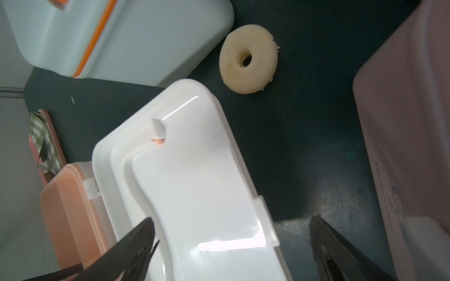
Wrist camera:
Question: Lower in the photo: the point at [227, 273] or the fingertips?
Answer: The point at [227, 273].

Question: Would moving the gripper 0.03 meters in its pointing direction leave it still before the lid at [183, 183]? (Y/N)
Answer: Y.

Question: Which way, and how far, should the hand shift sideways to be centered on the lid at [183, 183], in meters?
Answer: 0.042 meters to the left.

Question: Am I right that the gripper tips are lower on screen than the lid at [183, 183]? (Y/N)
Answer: Y.

